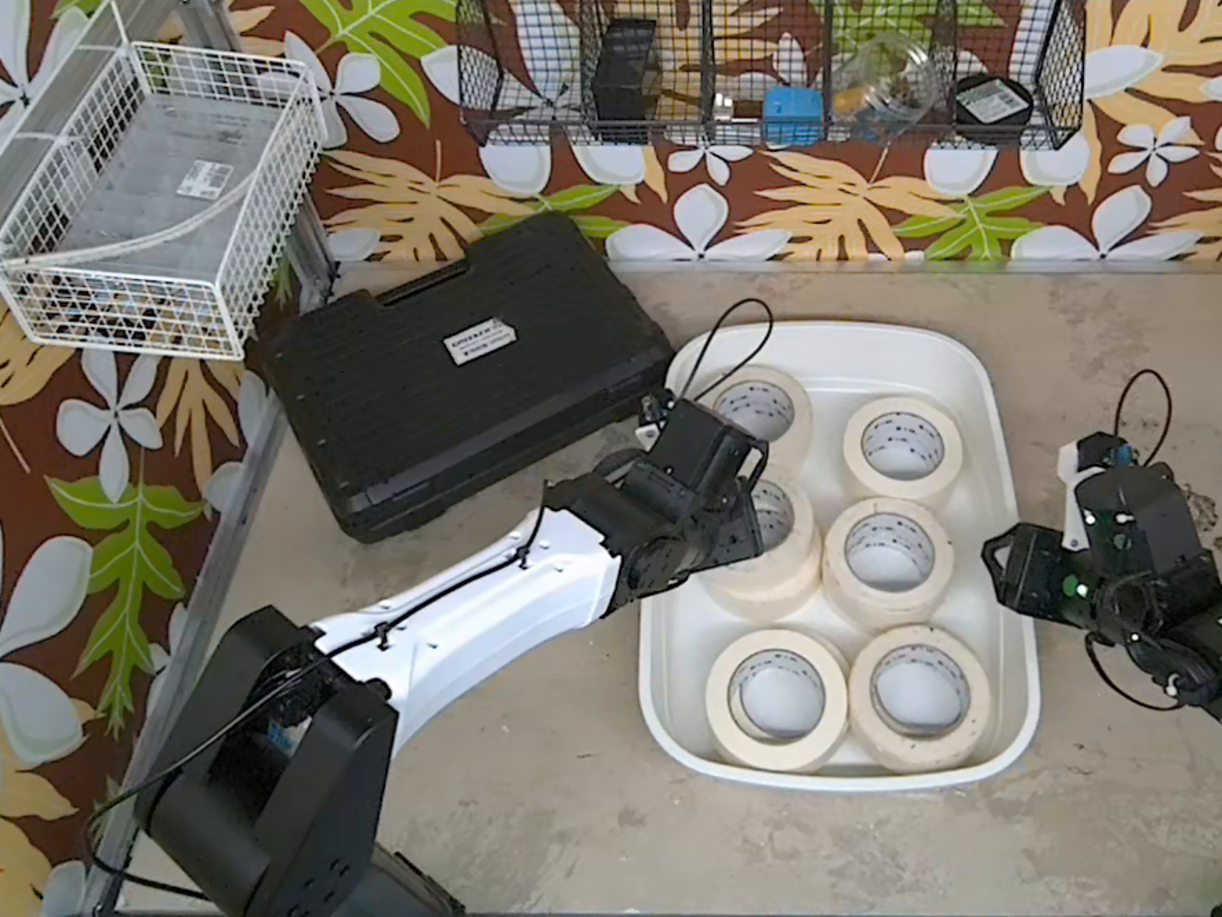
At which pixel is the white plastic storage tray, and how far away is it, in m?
(878, 634), 0.868 m
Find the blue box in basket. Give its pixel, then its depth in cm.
(794, 113), 96.9 cm
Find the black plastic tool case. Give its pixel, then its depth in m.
(441, 381), 1.051 m
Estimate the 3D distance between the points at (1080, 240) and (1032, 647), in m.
0.603
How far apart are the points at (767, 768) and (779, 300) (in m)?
0.582
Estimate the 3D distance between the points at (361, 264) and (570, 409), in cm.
43.4
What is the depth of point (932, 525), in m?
0.928
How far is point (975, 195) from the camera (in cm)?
120.0
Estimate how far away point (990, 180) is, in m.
1.180
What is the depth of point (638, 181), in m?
1.189
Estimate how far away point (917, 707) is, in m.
0.884
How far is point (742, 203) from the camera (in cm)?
120.5
